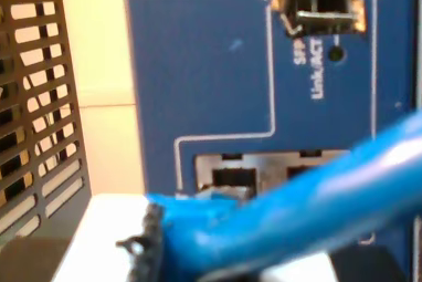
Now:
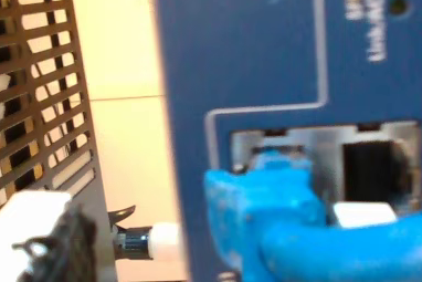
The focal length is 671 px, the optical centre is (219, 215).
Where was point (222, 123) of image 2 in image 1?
[187, 148]
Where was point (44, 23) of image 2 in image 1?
[37, 36]
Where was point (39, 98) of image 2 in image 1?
[30, 109]
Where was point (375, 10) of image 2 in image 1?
[316, 57]
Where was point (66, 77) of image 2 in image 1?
[57, 89]
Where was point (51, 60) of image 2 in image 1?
[42, 71]
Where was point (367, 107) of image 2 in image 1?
[309, 137]
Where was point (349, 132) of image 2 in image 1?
[293, 157]
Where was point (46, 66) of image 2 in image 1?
[38, 78]
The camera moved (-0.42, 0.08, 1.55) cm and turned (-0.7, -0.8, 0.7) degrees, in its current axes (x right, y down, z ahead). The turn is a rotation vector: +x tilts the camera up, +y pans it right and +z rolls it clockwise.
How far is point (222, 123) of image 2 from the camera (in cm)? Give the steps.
Same point in image 1: (187, 148)
Lens distortion: small
Without the rotation = (187, 148) rotated by (0.7, 0.8, -0.7) degrees = (195, 140)
Parallax in x = 195 - 222 = -27 px
Pixels from centre = 195 - 219 = -24 px
Depth = (focal length * move right - pixels from centre * move ahead) / parallax = (671 * (-0.42) - (-24) * 1.55) / (-27) = (-281.82 - (-37.2)) / (-27) = -244.62 / (-27) = 9.1 cm
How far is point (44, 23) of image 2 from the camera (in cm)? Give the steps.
Same point in image 1: (37, 36)
Lens distortion: small
Without the rotation = (37, 36) rotated by (0.7, 0.8, -0.7) degrees = (44, 30)
Parallax in y = 30 - 23 = 7 px, too small to triangulate
Estimated depth: about 44.1 cm
